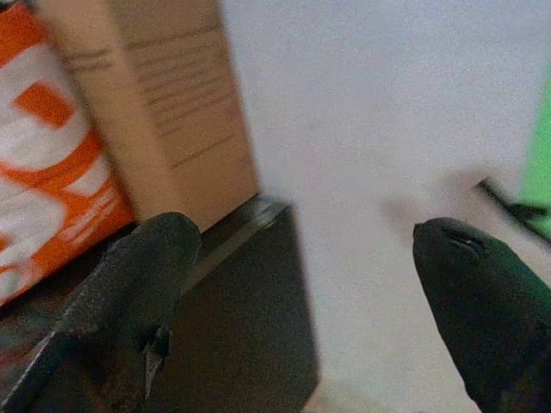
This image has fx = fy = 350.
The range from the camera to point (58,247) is 47.5 cm.
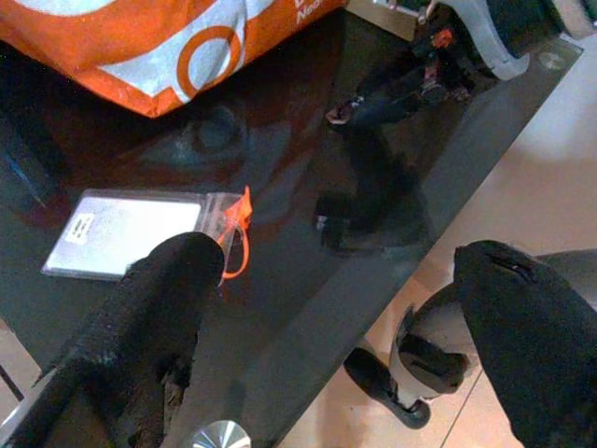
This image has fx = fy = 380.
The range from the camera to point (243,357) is 18.8 cm.
